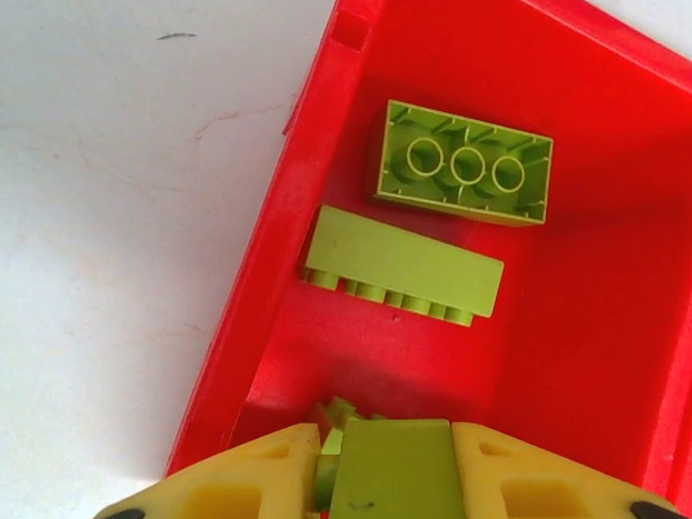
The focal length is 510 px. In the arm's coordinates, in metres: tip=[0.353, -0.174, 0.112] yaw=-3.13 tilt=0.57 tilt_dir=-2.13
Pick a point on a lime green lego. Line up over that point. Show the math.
Lime green lego: at (396, 511)
Where the gripper would land: (386, 452)
Error right in the image ≈ -0.007 m
Error up in the image ≈ 0.001 m
Image right, in the arm's axes = (cos(yaw), sin(yaw)) = (cos(-3.13), sin(-3.13)) = (-1.000, -0.012)
Image up, in the arm's axes = (-sin(yaw), cos(yaw)) = (0.012, -1.000)
Move = error right × image right + error up × image up = -0.007 × (-1.000, -0.012) + 0.001 × (0.012, -1.000) = (0.007, -0.001) m
Goal = tip + move = (0.353, -0.174) + (0.007, -0.001) = (0.360, -0.175) m
Distance to move = √(0.007² + (-0.001)²) = 0.007 m
Lined up already (within 0.02 m)? 0.007 < 0.02, so yes
